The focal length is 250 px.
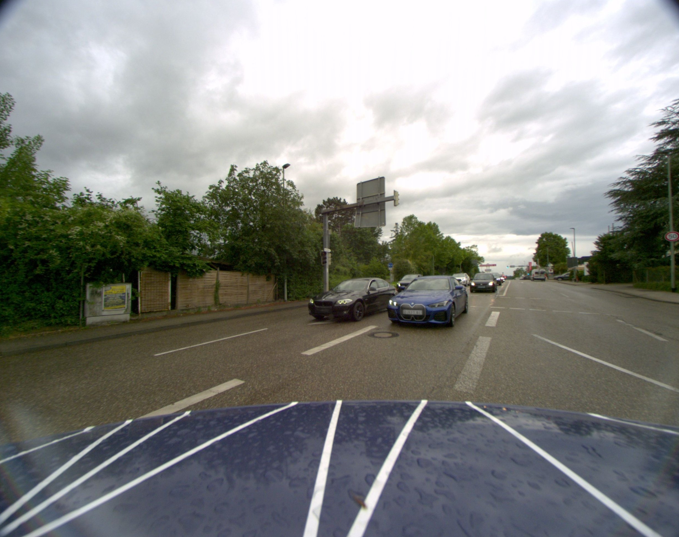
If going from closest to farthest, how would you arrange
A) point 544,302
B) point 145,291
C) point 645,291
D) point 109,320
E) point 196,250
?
point 109,320, point 145,291, point 544,302, point 196,250, point 645,291

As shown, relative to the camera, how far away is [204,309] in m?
11.9

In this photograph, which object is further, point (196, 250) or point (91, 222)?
point (196, 250)

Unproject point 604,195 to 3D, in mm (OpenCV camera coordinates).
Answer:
(23063, -6312, 22035)

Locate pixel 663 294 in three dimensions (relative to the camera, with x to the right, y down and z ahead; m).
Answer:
(18.80, 1.51, 14.55)

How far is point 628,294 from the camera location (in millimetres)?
15933

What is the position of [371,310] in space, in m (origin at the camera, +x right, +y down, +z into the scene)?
(1.19, 1.54, 9.21)

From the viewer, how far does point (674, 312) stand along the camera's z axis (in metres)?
9.67

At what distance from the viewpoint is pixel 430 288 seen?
9.62 m

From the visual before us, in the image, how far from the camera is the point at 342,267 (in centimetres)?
2649

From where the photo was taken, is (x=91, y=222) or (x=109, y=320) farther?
(x=109, y=320)

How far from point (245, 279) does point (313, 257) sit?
4.67 metres

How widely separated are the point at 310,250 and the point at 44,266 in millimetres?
11148

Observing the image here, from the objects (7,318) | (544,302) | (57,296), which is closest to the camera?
(7,318)

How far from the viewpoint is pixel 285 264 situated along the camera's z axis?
16.1 m

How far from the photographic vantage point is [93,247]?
24.6ft

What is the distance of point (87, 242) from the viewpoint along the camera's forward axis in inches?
293

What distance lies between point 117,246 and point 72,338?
294 centimetres

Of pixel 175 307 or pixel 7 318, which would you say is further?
pixel 175 307

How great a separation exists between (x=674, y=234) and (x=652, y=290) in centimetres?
390

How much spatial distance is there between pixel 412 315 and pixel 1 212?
10949 millimetres

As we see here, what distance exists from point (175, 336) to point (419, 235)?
38.4m

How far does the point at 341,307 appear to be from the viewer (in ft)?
26.8
